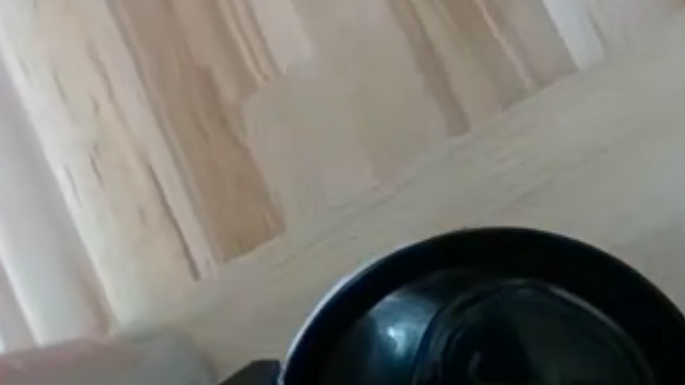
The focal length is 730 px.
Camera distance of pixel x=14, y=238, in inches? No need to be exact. roughly 13 in
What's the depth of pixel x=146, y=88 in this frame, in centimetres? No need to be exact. roughly 33 cm
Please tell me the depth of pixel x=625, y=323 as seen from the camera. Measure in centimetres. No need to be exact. roughly 8 cm
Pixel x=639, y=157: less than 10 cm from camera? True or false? false
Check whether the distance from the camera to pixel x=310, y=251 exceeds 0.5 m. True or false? false
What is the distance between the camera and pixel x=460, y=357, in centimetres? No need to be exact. roughly 9 cm
